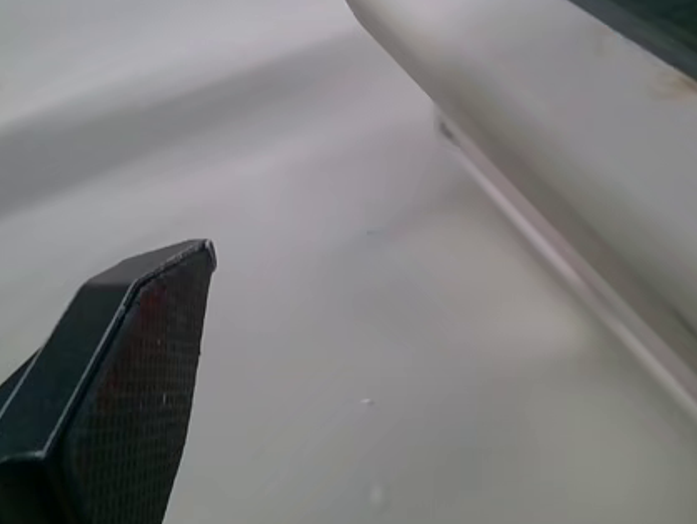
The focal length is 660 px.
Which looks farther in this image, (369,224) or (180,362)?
(369,224)

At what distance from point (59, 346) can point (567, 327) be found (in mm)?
219

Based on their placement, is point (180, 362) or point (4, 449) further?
point (180, 362)

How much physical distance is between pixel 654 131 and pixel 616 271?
2.1 centimetres

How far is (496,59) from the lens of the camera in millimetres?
107

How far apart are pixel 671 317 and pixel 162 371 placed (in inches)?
2.50

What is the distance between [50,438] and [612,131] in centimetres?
8.0

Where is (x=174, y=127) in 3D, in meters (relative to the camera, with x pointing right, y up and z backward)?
(-0.098, 0.076, -0.367)

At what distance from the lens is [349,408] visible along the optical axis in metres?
0.24

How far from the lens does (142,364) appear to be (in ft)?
0.24

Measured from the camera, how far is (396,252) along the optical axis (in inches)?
11.35

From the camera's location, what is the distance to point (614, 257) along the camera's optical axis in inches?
3.42

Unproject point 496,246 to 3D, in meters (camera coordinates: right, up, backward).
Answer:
(0.064, 0.007, -0.285)

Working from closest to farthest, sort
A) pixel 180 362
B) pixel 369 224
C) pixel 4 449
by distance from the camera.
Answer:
pixel 4 449 < pixel 180 362 < pixel 369 224

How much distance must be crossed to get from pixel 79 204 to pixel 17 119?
0.338 feet

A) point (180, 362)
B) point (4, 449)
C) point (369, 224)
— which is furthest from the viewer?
point (369, 224)

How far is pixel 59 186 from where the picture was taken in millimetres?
347

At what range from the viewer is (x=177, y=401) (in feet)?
0.28

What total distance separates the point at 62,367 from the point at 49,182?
1.040ft

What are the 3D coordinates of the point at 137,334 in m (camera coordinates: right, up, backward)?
(-0.023, -0.008, -0.073)

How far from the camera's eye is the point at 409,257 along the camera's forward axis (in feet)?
0.94

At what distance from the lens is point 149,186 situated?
33.7 cm
